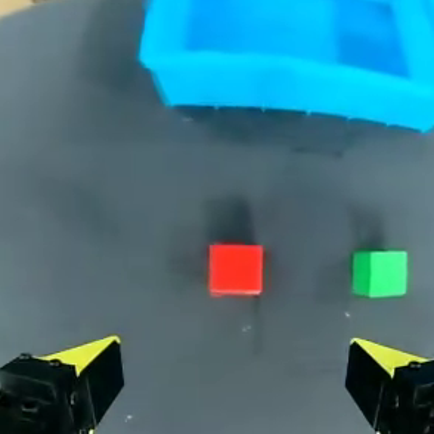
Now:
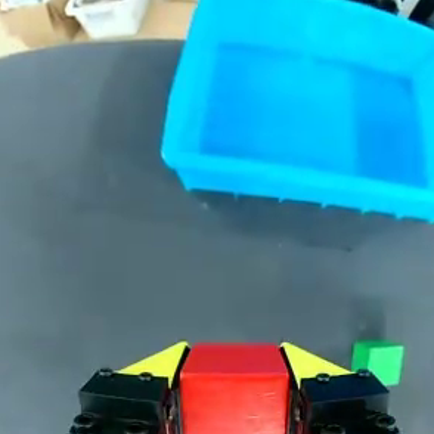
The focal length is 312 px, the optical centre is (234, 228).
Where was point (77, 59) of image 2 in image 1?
[58, 12]
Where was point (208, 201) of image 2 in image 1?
[192, 115]
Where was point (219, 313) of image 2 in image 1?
[210, 224]
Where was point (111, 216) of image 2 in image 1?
[97, 140]
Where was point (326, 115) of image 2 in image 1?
[306, 34]
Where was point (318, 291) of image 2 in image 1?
[311, 197]
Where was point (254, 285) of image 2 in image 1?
[244, 193]
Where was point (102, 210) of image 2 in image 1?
[89, 136]
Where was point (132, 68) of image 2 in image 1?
[113, 10]
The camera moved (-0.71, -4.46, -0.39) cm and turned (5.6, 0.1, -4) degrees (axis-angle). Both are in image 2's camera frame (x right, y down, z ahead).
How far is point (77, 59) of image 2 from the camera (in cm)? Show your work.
Same point in image 1: (58, 12)
Lens distortion: too large to triangulate
Estimated depth ≈ 25.5 cm
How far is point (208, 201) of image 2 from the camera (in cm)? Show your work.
Same point in image 1: (192, 115)
Lens distortion: too large to triangulate
Estimated depth ≈ 23.5 cm
